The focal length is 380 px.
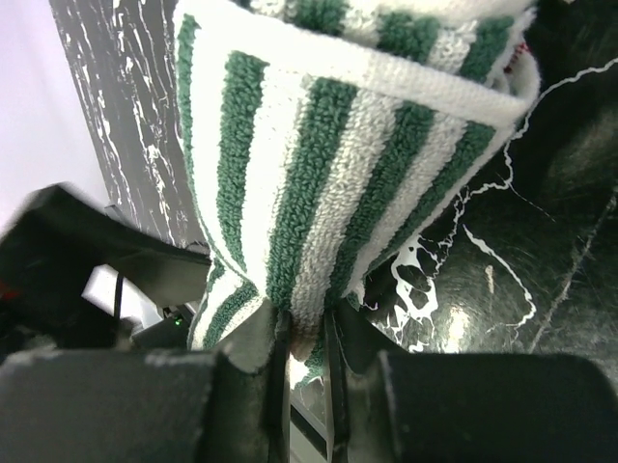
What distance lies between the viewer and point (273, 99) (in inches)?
3.05

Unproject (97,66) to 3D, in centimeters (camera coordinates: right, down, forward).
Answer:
(-22.9, -18.0, 39.7)

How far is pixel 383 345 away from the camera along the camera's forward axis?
8.2 cm

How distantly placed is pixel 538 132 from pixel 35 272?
223 mm

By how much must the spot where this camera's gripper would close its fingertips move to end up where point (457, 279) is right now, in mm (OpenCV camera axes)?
(59, -2, -1)

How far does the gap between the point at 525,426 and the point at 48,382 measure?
0.040 m

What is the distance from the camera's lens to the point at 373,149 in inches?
3.05

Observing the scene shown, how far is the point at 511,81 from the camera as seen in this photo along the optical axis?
8.3 cm

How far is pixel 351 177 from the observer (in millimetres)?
82

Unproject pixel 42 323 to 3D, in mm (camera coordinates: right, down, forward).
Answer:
(-137, 45, 190)

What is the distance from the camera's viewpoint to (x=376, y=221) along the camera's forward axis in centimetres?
9.2

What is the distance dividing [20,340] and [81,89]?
1.349 feet

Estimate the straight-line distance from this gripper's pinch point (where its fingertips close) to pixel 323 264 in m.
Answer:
0.051

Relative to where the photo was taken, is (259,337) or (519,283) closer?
(259,337)

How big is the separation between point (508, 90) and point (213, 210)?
3.07 inches

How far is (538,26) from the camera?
99 mm

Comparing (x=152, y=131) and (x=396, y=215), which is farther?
(x=152, y=131)

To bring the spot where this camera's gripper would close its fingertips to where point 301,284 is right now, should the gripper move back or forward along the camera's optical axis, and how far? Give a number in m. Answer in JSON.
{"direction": "back", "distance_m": 0.045}

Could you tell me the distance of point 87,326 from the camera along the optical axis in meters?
0.212

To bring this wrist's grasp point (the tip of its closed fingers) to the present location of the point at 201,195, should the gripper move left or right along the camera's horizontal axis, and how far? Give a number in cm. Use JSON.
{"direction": "left", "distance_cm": 3.0}

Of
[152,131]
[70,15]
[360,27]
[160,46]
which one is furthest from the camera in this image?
[70,15]

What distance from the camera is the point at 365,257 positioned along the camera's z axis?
0.103 m

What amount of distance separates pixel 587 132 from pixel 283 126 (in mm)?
82

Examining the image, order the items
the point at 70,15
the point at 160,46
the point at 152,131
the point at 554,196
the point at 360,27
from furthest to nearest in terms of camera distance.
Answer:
1. the point at 70,15
2. the point at 152,131
3. the point at 160,46
4. the point at 554,196
5. the point at 360,27

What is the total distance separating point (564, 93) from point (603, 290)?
2.30 inches

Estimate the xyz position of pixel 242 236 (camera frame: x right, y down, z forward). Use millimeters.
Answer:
(-19, 0, 104)

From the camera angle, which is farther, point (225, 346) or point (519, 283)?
point (519, 283)
